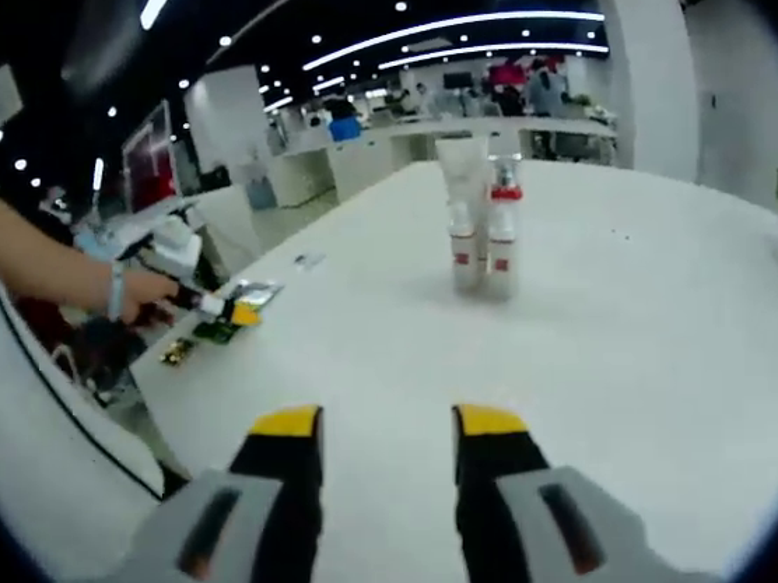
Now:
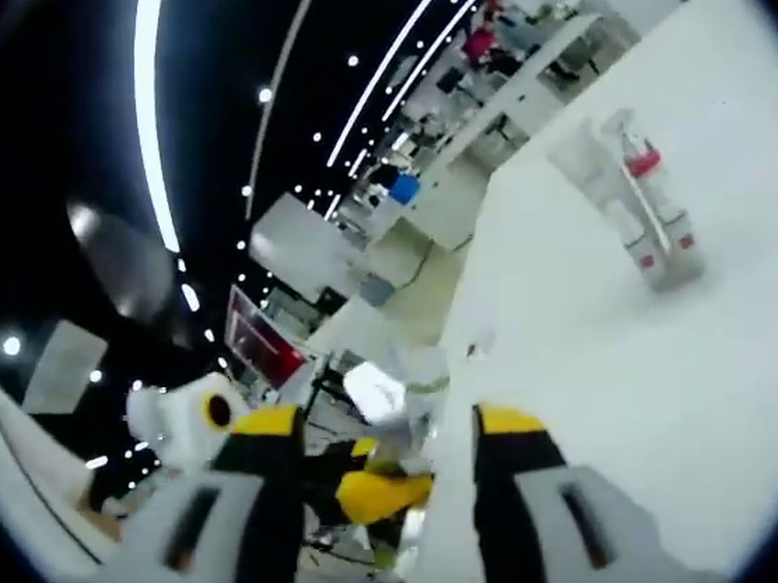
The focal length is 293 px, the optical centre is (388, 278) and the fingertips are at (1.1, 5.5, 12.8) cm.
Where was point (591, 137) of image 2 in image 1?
[477, 153]
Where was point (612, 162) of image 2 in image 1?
[479, 176]
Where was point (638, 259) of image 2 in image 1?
[455, 252]
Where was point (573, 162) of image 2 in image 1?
[452, 162]
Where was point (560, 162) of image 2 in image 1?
[443, 159]
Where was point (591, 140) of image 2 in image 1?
[476, 155]
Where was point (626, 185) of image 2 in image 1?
[481, 200]
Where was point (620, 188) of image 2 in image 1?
[474, 198]
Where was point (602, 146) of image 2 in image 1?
[480, 161]
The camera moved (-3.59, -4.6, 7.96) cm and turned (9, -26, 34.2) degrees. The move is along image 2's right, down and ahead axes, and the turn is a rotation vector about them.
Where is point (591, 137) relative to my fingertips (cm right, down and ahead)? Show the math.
In image 1: (477, 153)
Lens distortion: too large to triangulate
Estimated depth: about 18.2 cm
Right of the camera: about 17.1 cm
Down from the camera: about -11.9 cm
Offset = (right, down, depth) - fingertips = (17.1, -11.9, 18.2) - (1.1, 5.5, 12.8) = (16.0, -17.4, 5.4) cm
Between the fingers? no
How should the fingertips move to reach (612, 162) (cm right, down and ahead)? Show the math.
In image 1: (479, 176)
Lens distortion: too large to triangulate
Estimated depth: about 17.9 cm
Right of the camera: about 18.9 cm
Down from the camera: about -9.7 cm
Offset = (right, down, depth) - fingertips = (18.9, -9.7, 17.9) - (1.1, 5.5, 12.8) = (17.8, -15.2, 5.1) cm
Between the fingers? no
